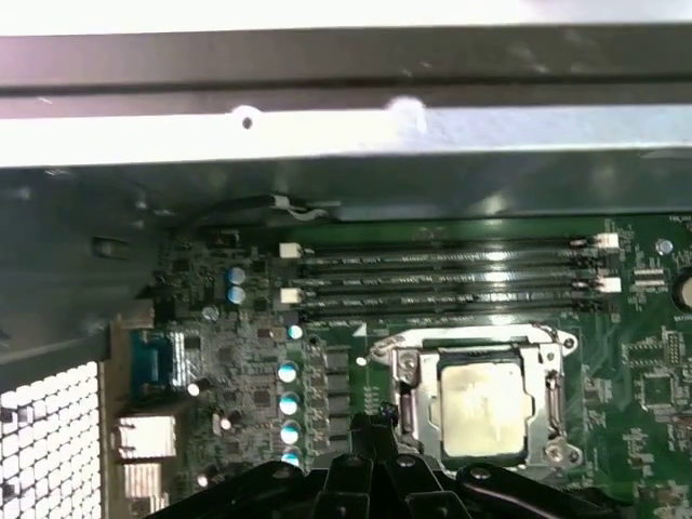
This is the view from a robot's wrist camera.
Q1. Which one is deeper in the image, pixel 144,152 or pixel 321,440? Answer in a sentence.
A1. Pixel 321,440 is deeper.

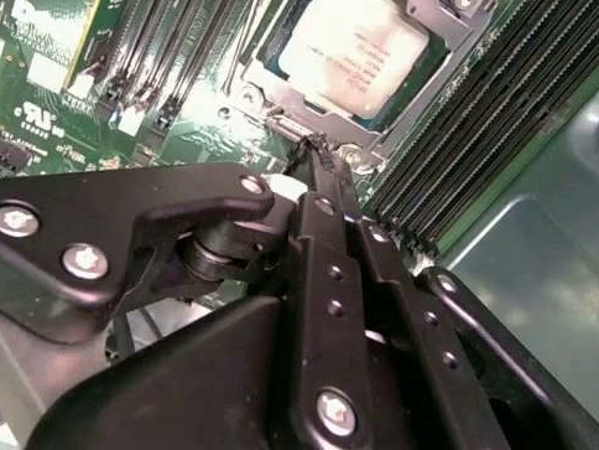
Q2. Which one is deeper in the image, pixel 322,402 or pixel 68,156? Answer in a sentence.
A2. Pixel 68,156 is deeper.

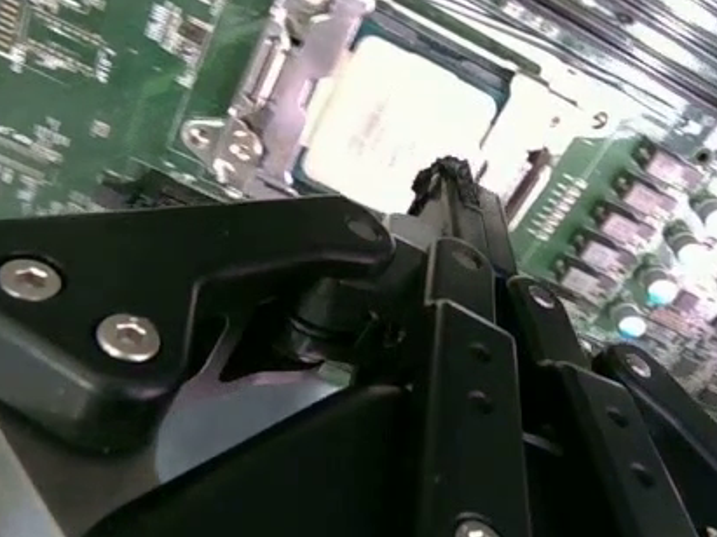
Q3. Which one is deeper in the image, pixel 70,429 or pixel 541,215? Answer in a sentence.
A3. Pixel 541,215 is deeper.

